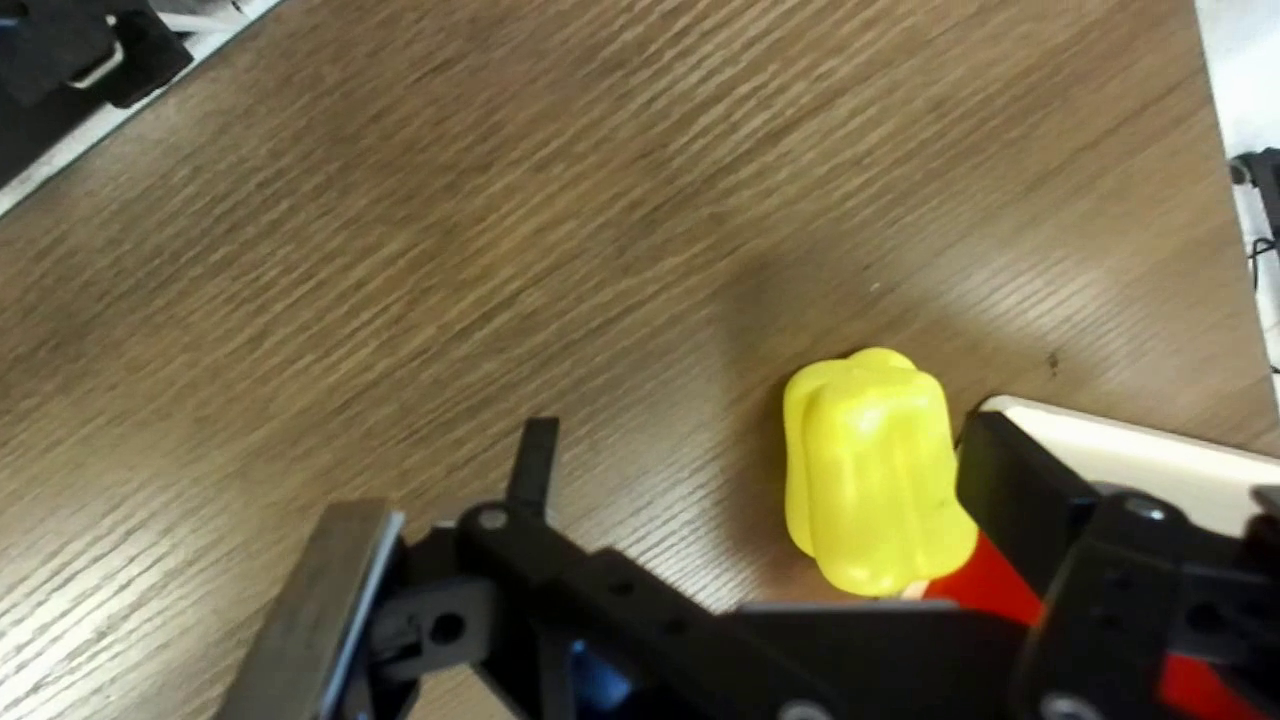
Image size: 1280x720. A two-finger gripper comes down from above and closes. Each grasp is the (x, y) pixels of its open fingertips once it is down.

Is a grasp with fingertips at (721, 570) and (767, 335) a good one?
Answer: No

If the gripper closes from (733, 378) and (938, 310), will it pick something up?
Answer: No

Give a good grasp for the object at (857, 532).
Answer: [[793, 561], [827, 331]]

